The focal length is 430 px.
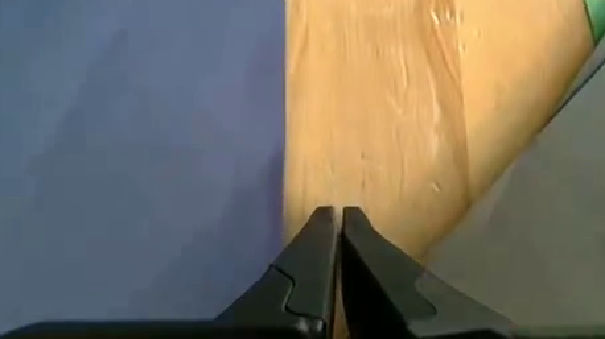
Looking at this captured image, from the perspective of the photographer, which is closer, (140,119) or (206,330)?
(206,330)

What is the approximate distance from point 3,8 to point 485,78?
0.138m

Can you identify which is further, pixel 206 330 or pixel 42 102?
pixel 42 102

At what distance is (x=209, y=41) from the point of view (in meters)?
0.117

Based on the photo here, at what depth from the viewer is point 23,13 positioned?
0.385ft

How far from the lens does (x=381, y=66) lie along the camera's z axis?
120mm

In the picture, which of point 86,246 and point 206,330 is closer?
point 206,330

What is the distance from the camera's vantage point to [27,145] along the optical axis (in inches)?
4.35

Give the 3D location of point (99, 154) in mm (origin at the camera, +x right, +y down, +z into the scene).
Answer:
(-53, -4, 110)

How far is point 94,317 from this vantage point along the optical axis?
4.05 inches

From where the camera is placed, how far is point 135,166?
11.0 cm

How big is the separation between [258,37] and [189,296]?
7.0 centimetres

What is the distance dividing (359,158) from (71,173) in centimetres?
7.5

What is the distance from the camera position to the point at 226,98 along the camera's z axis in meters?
0.114

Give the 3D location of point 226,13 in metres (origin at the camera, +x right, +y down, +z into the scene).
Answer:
(-0.021, -0.044, 0.119)

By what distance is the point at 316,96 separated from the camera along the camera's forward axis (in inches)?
4.61

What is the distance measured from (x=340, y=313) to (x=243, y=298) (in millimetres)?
41

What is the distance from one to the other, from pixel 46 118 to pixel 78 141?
1.1 centimetres

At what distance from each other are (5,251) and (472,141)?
0.410ft

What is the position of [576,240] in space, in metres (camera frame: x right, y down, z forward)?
(0.073, 0.019, 0.114)

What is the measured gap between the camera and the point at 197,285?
0.105m
